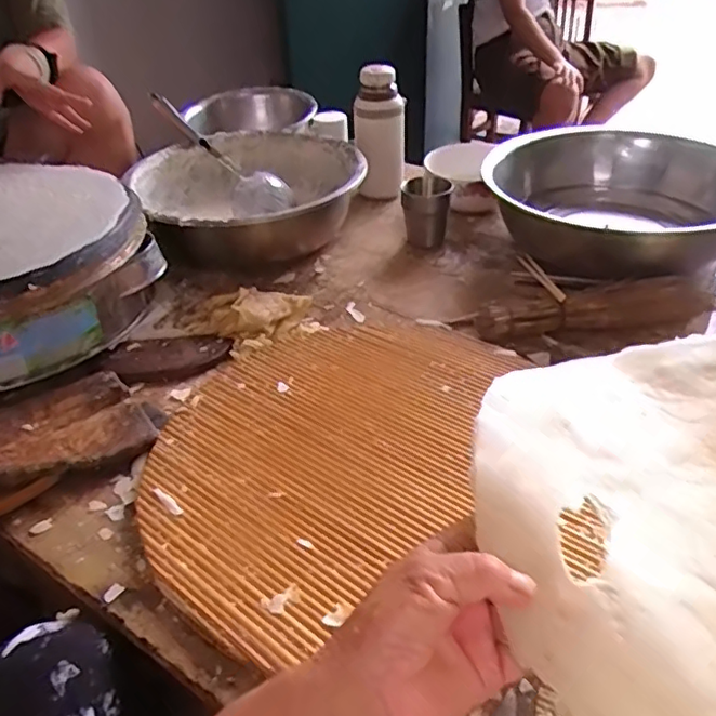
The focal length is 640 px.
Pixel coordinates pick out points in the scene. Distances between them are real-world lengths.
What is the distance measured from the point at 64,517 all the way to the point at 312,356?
12.01 inches

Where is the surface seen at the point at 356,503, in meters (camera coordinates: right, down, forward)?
(-0.001, 0.128, 0.564)

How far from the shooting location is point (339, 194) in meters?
0.902

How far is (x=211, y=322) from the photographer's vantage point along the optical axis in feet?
2.627

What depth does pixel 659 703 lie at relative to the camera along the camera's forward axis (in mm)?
286

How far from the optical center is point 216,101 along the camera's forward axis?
4.249ft

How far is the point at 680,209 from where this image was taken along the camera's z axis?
0.910 meters

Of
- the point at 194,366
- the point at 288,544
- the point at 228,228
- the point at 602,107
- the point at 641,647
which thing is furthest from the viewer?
the point at 602,107

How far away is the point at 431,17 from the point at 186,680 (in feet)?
8.123

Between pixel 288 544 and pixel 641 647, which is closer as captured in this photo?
pixel 641 647

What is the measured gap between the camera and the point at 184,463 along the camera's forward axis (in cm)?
61.1

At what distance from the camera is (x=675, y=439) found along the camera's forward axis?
417 mm

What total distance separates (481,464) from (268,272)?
0.672m

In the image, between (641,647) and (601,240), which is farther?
(601,240)

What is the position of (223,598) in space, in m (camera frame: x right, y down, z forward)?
(-0.102, 0.182, 0.484)

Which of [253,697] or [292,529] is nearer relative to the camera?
[253,697]

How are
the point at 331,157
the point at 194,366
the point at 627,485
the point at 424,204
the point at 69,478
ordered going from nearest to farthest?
1. the point at 627,485
2. the point at 69,478
3. the point at 194,366
4. the point at 424,204
5. the point at 331,157

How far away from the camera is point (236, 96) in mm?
1280

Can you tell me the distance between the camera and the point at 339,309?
33.28 inches

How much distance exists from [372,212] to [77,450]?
2.168ft

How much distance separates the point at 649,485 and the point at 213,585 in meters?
0.324

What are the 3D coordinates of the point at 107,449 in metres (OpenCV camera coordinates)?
(-0.242, 0.088, 0.618)

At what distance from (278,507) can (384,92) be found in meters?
0.766
